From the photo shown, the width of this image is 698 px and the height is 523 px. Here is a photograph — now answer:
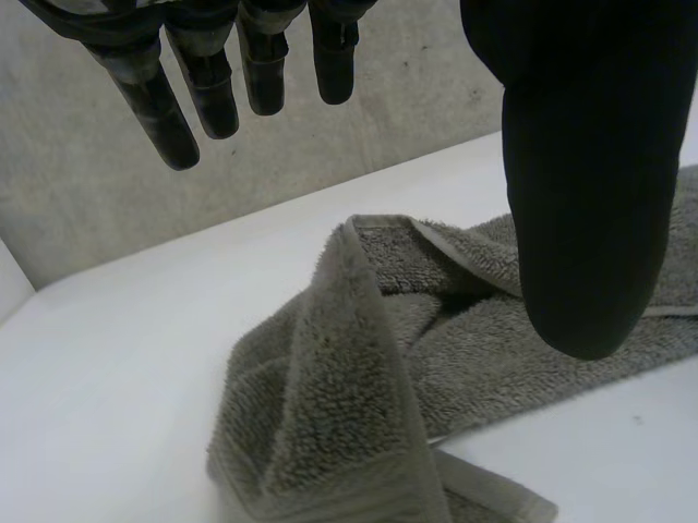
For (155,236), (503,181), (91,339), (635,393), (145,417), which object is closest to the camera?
(635,393)

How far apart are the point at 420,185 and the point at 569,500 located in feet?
1.540

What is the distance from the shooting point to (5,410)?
0.340 meters

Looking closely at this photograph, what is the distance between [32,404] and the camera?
1.098 feet

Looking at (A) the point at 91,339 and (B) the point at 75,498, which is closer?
(B) the point at 75,498

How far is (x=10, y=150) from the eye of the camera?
59.6cm

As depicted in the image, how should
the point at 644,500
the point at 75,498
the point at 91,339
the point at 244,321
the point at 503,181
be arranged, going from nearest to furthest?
the point at 644,500 < the point at 75,498 < the point at 244,321 < the point at 91,339 < the point at 503,181

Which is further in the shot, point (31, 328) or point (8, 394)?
point (31, 328)

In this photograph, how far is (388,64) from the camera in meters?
0.683

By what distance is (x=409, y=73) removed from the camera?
696 mm

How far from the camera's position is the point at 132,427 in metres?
0.268

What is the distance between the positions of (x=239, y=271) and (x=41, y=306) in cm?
31.0

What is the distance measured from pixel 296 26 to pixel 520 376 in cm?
61.4

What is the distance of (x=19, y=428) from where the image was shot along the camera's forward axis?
0.307m

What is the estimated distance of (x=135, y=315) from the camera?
0.446m

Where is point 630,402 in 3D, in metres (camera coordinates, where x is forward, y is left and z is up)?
(0.184, -0.122, -0.060)

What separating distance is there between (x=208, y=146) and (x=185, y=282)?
0.263 metres

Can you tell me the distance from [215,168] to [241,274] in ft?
0.904

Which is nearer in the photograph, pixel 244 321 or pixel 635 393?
pixel 635 393

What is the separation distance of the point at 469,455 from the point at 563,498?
0.125 ft

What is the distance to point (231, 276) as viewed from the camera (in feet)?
1.547

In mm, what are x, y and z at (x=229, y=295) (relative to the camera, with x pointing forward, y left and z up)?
(422, 119, -30)

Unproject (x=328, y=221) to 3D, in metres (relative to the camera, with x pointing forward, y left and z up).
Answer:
(0.547, 0.027, 0.055)
